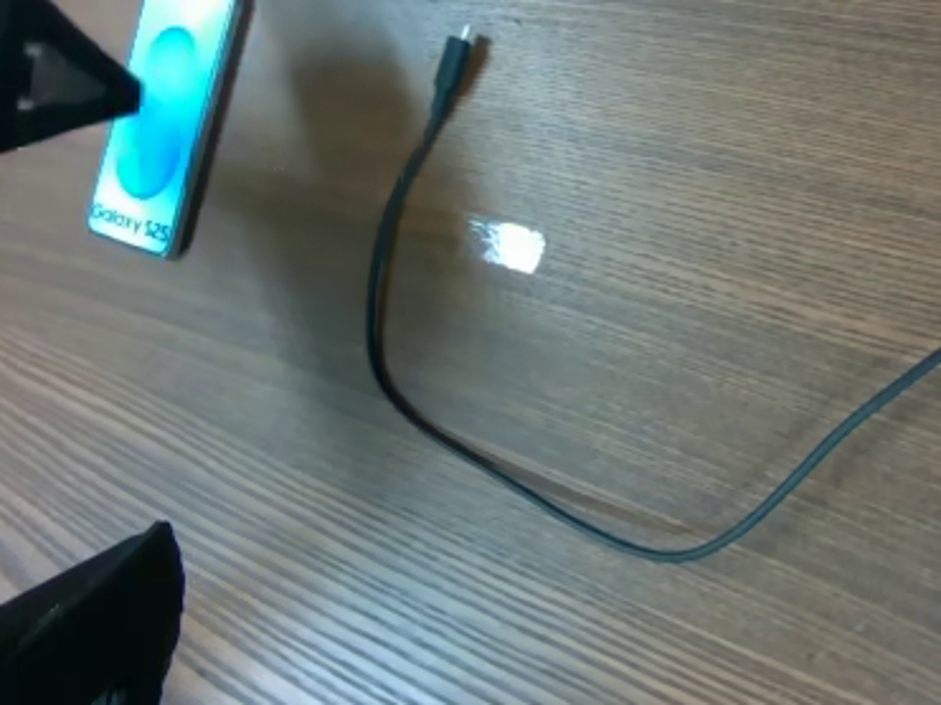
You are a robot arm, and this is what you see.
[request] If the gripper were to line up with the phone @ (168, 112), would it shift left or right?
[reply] Left.
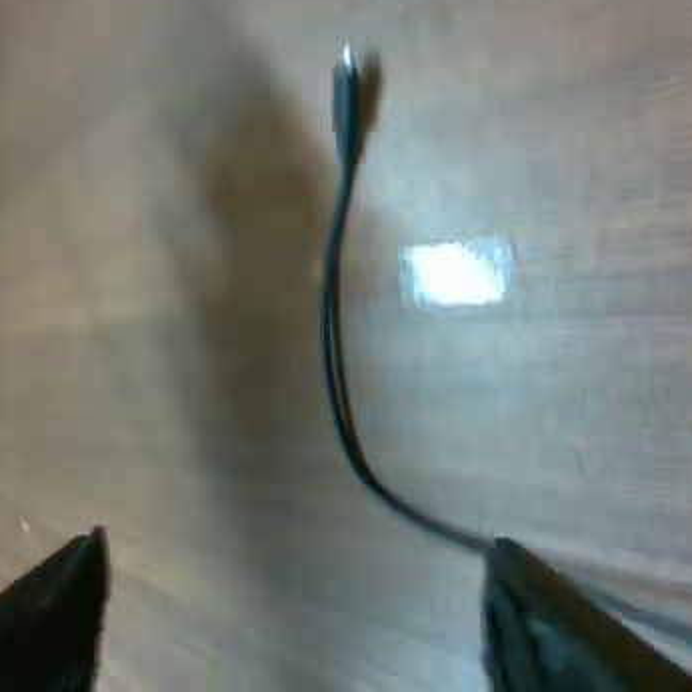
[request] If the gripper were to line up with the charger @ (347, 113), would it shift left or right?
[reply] Right.
